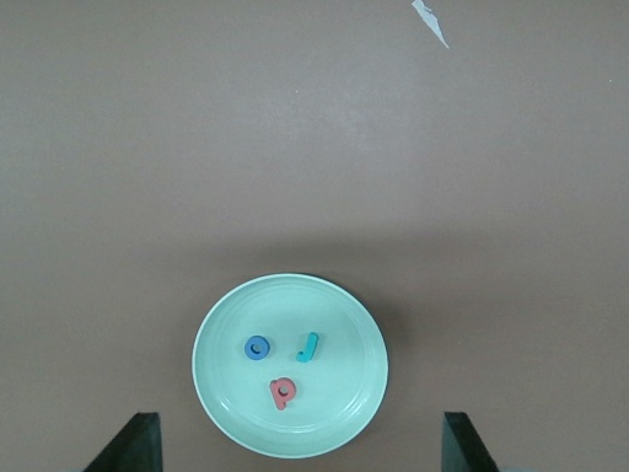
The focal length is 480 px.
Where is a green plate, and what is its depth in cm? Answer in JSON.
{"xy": [278, 307], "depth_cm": 49.1}
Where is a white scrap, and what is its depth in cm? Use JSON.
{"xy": [425, 12], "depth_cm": 44.8}
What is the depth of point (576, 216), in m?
0.475
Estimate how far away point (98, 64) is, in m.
0.464
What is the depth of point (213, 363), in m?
0.492
